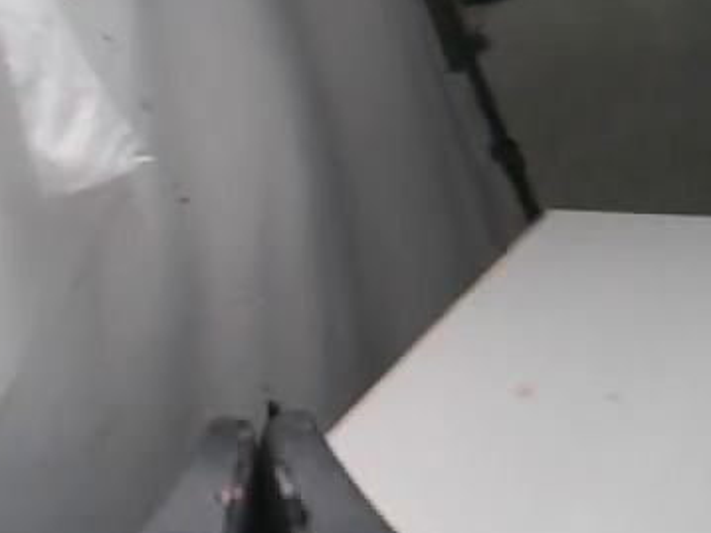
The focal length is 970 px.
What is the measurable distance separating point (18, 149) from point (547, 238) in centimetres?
57.6

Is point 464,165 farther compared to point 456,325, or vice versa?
point 464,165

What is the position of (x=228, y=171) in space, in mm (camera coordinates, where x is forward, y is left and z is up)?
(1087, 142, 107)

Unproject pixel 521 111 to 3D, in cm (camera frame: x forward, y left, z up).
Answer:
(293.5, -48.3, 45.3)

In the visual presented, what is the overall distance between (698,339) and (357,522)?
2.674 ft

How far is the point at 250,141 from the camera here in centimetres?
110.3

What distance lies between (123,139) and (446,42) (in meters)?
0.505

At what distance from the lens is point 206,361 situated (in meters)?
1.085

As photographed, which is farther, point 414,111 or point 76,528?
point 414,111

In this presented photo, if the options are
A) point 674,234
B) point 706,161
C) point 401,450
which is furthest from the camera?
point 706,161

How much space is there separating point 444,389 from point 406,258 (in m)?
0.416

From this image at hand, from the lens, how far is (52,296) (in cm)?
92.7

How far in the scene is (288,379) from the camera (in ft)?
3.864

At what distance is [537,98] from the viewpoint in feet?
9.732

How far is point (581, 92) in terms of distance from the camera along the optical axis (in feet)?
9.457

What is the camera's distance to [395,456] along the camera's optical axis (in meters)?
0.857

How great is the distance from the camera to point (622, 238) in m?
1.045

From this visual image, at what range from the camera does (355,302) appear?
1251 mm

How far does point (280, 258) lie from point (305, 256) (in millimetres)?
34

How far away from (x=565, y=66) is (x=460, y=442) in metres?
2.392

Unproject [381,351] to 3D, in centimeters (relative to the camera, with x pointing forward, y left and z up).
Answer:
(129.6, -3.3, -11.2)

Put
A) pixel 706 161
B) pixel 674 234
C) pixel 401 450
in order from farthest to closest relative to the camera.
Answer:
pixel 706 161, pixel 674 234, pixel 401 450

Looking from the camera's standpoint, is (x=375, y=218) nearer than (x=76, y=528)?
No
